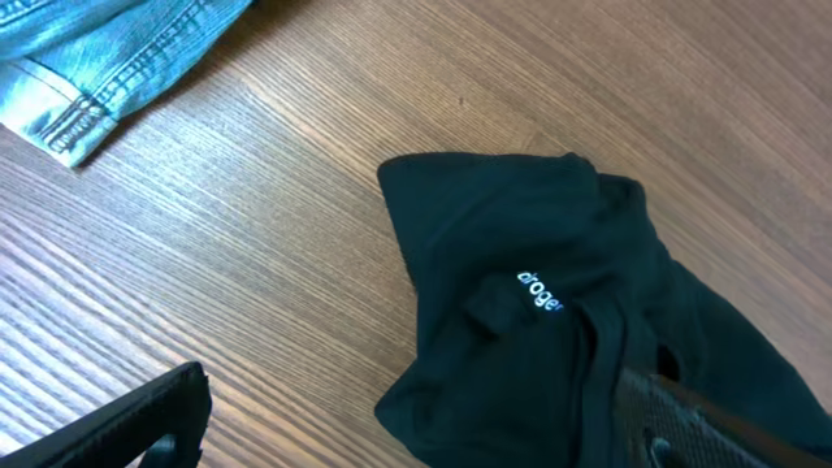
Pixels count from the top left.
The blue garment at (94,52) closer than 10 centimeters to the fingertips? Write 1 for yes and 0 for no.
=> 0
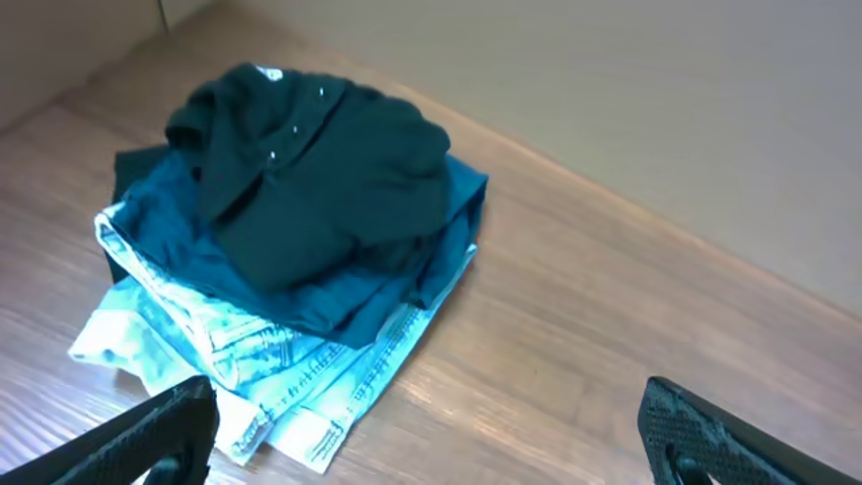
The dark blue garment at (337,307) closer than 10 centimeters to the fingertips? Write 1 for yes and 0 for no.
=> 0
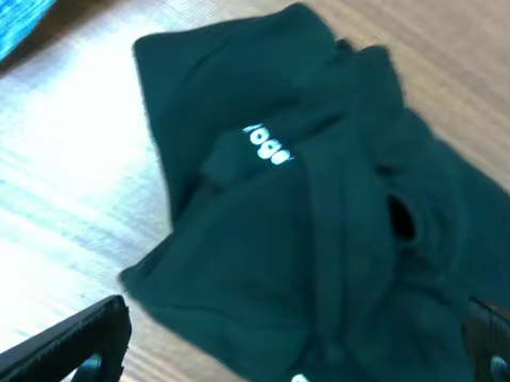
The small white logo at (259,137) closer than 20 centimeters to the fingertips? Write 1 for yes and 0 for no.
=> 1
